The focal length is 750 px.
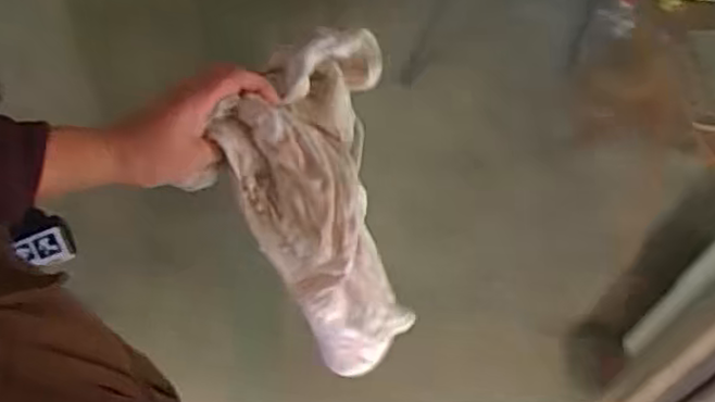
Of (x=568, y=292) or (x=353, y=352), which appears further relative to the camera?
(x=568, y=292)

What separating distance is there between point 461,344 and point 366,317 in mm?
1035

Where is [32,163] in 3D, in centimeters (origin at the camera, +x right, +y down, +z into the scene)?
(-22.3, -2.6, 51.7)

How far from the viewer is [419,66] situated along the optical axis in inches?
77.73

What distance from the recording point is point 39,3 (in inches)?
83.92

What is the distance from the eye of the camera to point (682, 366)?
126.6cm

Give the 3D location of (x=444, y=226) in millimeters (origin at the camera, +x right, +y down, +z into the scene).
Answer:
(203, 59, 1753)

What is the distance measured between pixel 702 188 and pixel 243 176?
114.1 centimetres

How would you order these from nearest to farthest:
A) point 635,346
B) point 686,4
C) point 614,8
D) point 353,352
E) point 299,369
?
point 353,352 < point 686,4 < point 635,346 < point 299,369 < point 614,8

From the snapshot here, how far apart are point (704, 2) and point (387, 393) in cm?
94.2

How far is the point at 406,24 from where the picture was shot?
6.592 ft

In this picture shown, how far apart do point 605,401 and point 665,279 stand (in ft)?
0.86

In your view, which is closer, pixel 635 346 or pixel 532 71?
pixel 635 346

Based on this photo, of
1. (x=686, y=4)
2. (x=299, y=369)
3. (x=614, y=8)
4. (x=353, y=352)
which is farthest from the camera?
(x=614, y=8)

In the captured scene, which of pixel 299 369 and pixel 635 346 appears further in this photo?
pixel 299 369

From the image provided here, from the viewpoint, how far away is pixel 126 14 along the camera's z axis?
2.18 meters

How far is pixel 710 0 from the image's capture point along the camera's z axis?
1192 mm

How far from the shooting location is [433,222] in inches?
69.45

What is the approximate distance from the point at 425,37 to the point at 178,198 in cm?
78.2

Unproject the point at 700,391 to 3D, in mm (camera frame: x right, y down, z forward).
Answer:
(528, 294, 1162)

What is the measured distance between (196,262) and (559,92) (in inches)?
37.70

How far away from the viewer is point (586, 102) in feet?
5.99

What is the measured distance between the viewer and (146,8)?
217.8 centimetres
